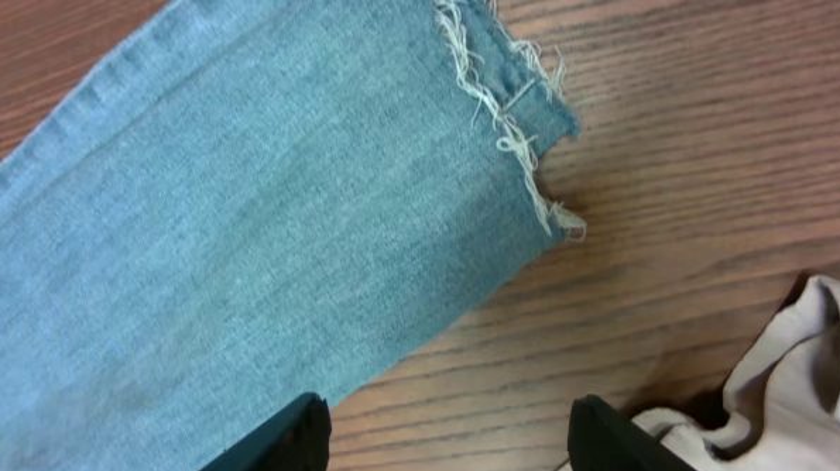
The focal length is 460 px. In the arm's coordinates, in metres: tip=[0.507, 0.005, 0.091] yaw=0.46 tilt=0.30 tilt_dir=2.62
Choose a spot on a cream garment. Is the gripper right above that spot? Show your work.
Cream garment: at (811, 436)
Going straight down, the gripper lands at: (488, 295)
Error right in the picture ≈ 0.106 m
Error up in the picture ≈ -0.031 m
Picture right, in the arm's axes = (cos(yaw), sin(yaw)) = (cos(0.46), sin(0.46)) = (0.896, 0.444)
Picture up, in the arm's axes = (-sin(yaw), cos(yaw)) = (-0.444, 0.896)
Move = error right * picture right + error up * picture up = 0.106 * (0.896, 0.444) + (-0.031) * (-0.444, 0.896) = (0.109, 0.019) m
New position = tip + move = (0.507, 0.005) + (0.109, 0.019) = (0.616, 0.024) m
Distance to move = sqrt(0.109^2 + 0.019^2) = 0.111 m
Lined up (within 0.02 m)? 0.111 >= 0.02, so no
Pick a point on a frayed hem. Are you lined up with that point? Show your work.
Frayed hem: at (513, 143)
Going straight down, the gripper lands at: (488, 295)
Error right in the picture ≈ 0.009 m
Error up in the picture ≈ 0.060 m
Picture right, in the arm's axes = (cos(yaw), sin(yaw)) = (cos(0.46), sin(0.46)) = (0.896, 0.444)
Picture up, in the arm's axes = (-sin(yaw), cos(yaw)) = (-0.444, 0.896)
Move = error right * picture right + error up * picture up = 0.009 * (0.896, 0.444) + 0.060 * (-0.444, 0.896) = (-0.019, 0.058) m
New position = tip + move = (0.507, 0.005) + (-0.019, 0.058) = (0.488, 0.063) m
Distance to move = sqrt((-0.019)^2 + 0.058^2) = 0.061 m
Lined up (within 0.02 m)? 0.061 >= 0.02, so no
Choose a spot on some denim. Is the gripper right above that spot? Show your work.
Denim: at (268, 202)
Going straight down, the gripper lands at: (488, 295)
Error right in the picture ≈ -0.097 m
Error up in the picture ≈ 0.036 m
Picture right, in the arm's axes = (cos(yaw), sin(yaw)) = (cos(0.46), sin(0.46)) = (0.896, 0.444)
Picture up, in the arm's axes = (-sin(yaw), cos(yaw)) = (-0.444, 0.896)
Move = error right * picture right + error up * picture up = -0.097 * (0.896, 0.444) + 0.036 * (-0.444, 0.896) = (-0.103, -0.011) m
New position = tip + move = (0.507, 0.005) + (-0.103, -0.011) = (0.404, -0.006) m
Distance to move = sqrt((-0.103)^2 + (-0.011)^2) = 0.104 m
Lined up (within 0.02 m)? 0.104 >= 0.02, so no
